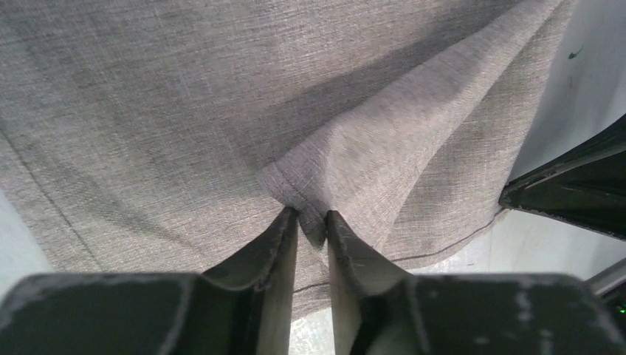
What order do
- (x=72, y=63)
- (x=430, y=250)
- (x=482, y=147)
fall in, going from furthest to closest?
(x=430, y=250) → (x=482, y=147) → (x=72, y=63)

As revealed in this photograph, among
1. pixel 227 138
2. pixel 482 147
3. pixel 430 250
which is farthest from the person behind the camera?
pixel 430 250

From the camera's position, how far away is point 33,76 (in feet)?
0.37

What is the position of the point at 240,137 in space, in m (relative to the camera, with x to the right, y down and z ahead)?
(-0.034, -0.019, 0.147)

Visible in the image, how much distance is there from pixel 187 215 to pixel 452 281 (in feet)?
0.47

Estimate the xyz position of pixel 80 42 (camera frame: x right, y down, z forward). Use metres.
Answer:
(-0.085, -0.049, 0.113)

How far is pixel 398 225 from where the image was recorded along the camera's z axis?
19.4 centimetres

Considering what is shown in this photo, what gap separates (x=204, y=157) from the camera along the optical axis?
145 millimetres

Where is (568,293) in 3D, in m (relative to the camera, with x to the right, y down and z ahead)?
(0.027, 0.012, 0.034)

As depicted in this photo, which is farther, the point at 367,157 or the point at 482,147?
the point at 482,147

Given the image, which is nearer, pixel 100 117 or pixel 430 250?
pixel 100 117

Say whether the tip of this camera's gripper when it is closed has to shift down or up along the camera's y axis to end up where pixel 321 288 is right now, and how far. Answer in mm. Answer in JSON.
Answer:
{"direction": "down", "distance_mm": 52}

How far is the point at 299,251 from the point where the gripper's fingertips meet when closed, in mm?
40

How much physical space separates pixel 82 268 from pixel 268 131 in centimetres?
10.7

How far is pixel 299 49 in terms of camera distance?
5.53 inches

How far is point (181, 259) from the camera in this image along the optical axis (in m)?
0.16

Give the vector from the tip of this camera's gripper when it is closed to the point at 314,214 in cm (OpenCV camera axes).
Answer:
(0.2, -0.2, -0.5)

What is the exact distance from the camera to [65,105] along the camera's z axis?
11.9cm

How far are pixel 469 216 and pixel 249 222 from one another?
0.459 ft

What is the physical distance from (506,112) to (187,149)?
169 mm

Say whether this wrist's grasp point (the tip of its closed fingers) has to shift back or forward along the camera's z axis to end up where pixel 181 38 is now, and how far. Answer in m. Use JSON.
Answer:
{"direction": "back", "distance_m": 0.026}

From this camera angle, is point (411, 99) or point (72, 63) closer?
point (72, 63)

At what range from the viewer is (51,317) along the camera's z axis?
0.104 feet

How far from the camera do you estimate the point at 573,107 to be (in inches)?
8.57

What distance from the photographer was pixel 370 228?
0.574 ft

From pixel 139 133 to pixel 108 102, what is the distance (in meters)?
0.02

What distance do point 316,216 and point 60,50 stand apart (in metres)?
0.12
